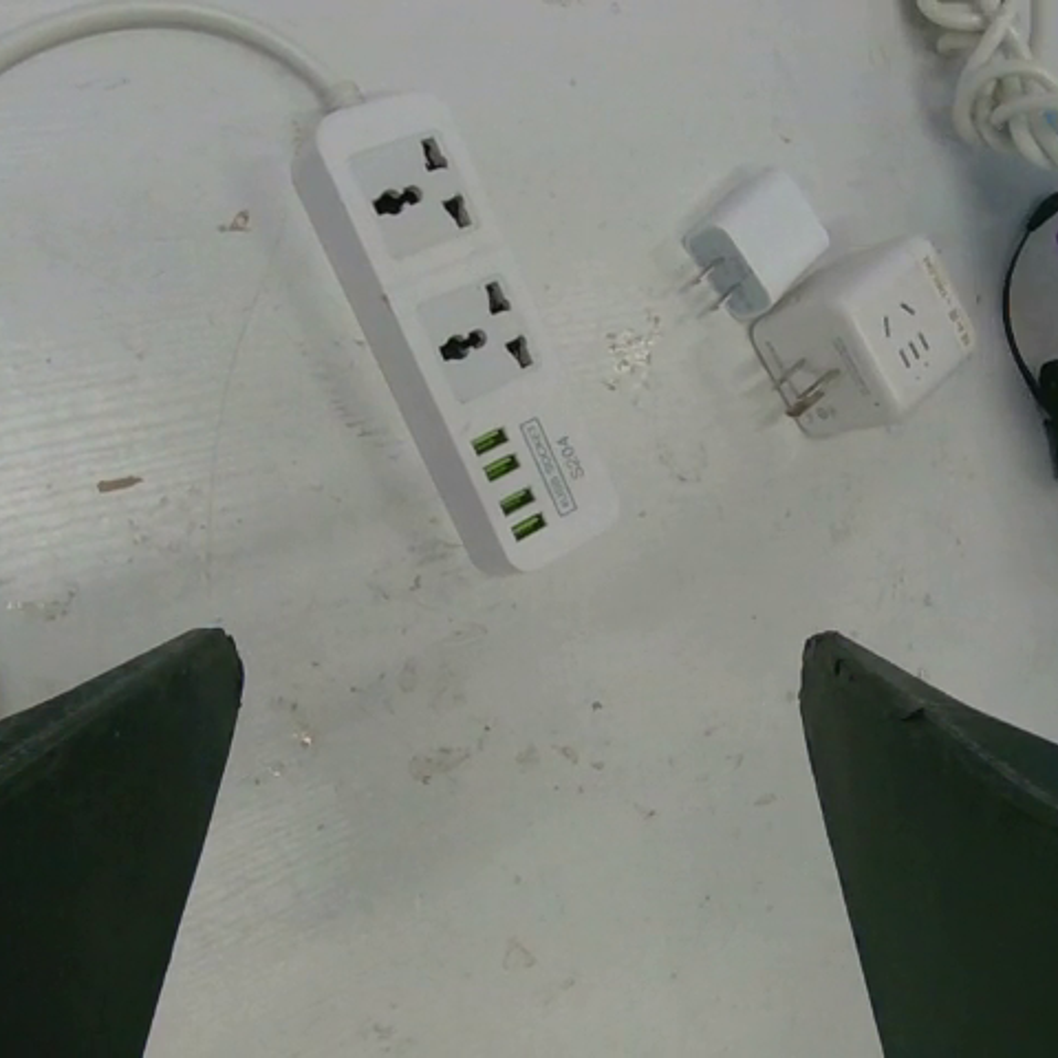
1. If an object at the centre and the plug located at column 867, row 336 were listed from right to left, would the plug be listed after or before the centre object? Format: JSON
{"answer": "before"}
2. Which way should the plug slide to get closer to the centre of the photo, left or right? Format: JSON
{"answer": "left"}
